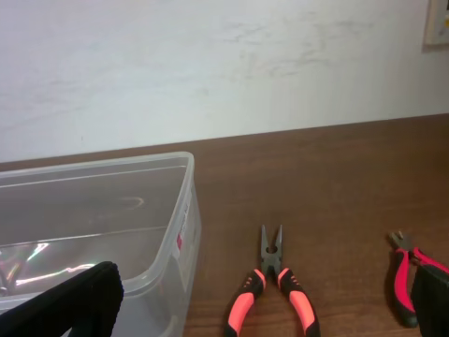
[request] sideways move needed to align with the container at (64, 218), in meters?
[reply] It's 0.246m left.
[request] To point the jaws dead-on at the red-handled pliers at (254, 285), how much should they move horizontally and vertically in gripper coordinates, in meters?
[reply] Move the gripper 0.011m left and 0.145m down.
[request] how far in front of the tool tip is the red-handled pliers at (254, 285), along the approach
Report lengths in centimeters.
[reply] 13.9cm from the fingertips.
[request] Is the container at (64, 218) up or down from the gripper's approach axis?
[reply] The gripper should go down.
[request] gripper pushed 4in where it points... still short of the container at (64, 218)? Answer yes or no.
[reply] yes
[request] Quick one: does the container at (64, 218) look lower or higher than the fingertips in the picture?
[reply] The container at (64, 218) is higher in the picture.
